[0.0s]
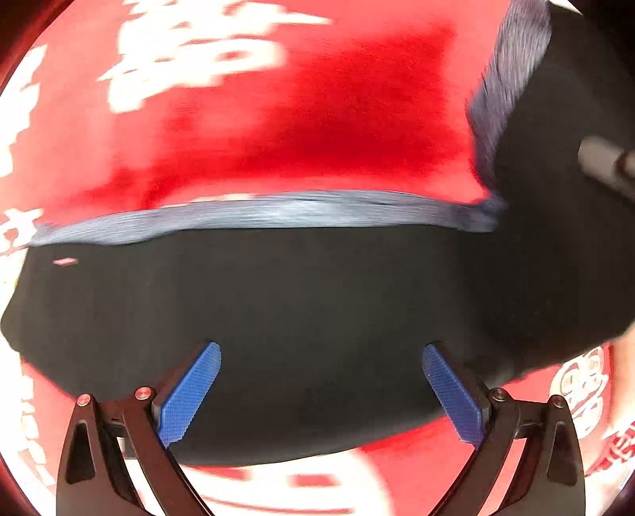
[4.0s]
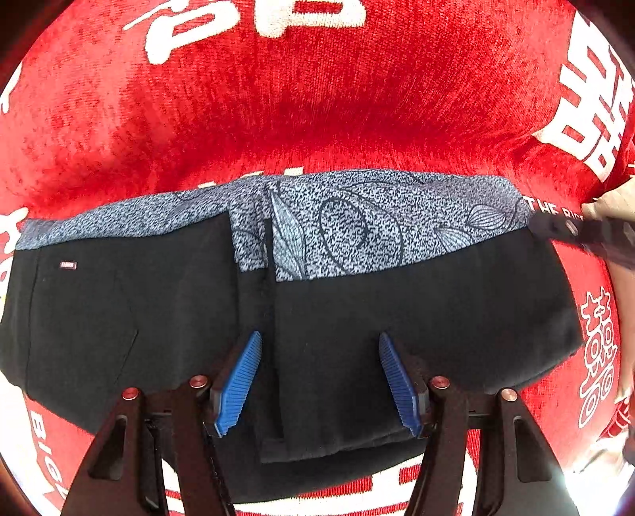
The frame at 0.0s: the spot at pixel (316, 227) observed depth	19 cm
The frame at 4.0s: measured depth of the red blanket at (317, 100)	15 cm
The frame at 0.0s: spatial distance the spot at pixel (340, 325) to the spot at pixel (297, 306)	3 cm
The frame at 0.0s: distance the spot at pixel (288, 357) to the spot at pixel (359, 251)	9 cm
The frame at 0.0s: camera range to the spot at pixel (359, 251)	18 cm
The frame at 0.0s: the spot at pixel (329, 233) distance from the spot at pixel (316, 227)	1 cm
